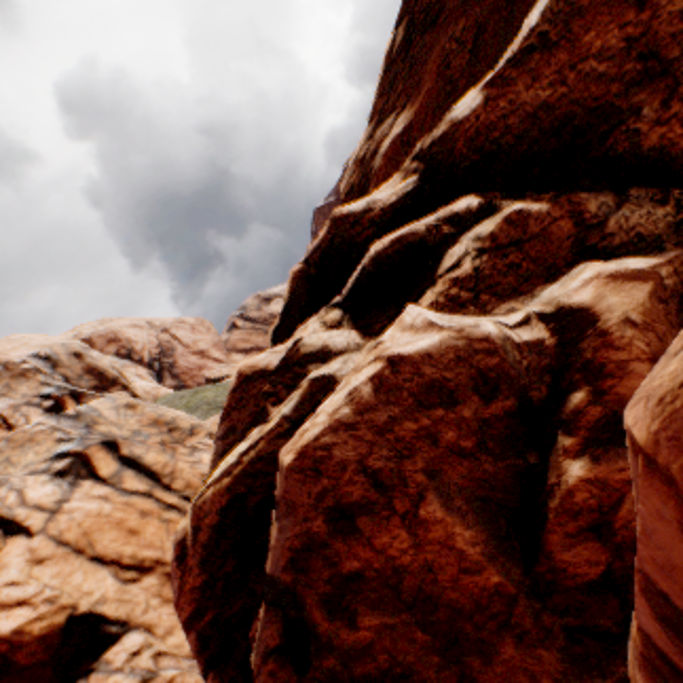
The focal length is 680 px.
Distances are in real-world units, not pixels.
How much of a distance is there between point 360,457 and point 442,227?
4972mm

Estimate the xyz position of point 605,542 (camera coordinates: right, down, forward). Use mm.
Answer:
(2994, 2267, 7085)

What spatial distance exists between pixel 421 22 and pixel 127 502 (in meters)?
20.7

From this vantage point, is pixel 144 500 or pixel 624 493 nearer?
pixel 624 493

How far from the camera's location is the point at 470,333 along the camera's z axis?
26.6ft

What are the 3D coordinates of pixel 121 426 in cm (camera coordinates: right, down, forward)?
(-1065, 445, 3486)

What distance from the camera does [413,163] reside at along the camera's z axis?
13222 millimetres

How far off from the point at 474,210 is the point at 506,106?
76.7 inches

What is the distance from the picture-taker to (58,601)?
76.6 ft

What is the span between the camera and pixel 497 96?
1182 cm

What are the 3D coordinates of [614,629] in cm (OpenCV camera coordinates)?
(325, 341, 729)

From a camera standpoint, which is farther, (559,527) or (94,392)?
(94,392)

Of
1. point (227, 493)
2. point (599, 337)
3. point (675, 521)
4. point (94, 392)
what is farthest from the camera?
point (94, 392)

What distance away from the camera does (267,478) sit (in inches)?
403

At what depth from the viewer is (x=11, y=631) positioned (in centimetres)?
2221

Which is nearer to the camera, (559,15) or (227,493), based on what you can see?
(227,493)

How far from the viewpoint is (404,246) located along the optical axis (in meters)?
11.2

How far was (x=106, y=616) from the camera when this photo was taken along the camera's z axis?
2369cm

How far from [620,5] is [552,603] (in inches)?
364

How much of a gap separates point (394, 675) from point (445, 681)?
0.61 meters

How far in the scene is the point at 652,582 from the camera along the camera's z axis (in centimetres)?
406

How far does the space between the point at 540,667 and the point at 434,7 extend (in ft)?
57.5

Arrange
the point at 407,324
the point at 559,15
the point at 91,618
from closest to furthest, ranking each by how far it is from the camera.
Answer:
the point at 407,324 < the point at 559,15 < the point at 91,618
